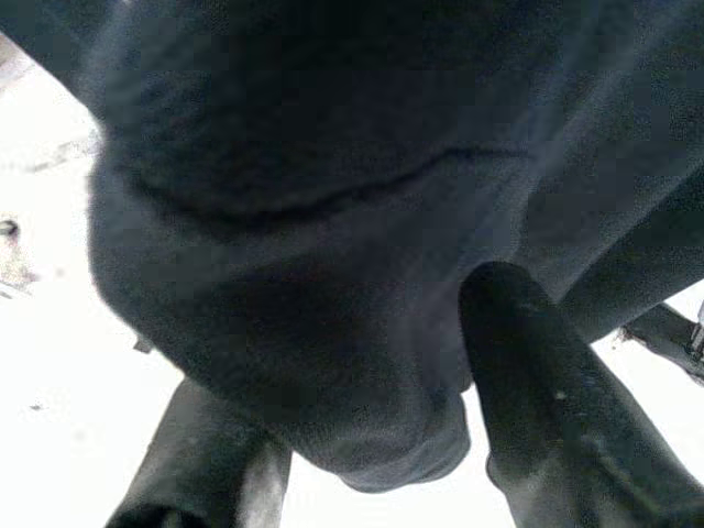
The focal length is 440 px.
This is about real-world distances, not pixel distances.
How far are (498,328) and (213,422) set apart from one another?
0.157 feet

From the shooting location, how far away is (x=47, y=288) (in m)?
0.879

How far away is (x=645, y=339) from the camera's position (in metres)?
0.629

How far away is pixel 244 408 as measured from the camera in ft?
0.205

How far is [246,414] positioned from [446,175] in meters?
0.046

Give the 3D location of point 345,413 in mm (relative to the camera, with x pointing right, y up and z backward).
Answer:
(-2, -23, -69)

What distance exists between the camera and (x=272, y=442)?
6.4 cm

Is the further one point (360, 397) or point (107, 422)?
point (107, 422)

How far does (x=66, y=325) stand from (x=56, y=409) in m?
0.157

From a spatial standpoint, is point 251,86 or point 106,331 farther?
point 106,331

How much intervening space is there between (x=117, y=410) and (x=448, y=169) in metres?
0.886

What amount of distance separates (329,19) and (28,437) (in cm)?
102.1

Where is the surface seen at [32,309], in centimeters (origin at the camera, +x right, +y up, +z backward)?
(-64.7, -8.2, -87.2)

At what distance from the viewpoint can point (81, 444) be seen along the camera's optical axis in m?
0.784

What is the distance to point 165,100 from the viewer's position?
0.194 ft

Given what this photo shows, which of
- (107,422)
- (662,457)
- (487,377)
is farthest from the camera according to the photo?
(107,422)

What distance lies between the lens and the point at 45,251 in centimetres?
90.4

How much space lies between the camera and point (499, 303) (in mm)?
78

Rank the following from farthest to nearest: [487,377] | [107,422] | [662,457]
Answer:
[107,422], [487,377], [662,457]

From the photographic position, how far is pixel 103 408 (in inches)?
31.18

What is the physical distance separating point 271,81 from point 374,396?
50mm

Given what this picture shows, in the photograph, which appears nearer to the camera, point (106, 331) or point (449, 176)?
point (449, 176)

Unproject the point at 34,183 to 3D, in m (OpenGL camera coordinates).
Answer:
(-0.707, 0.188, -0.959)
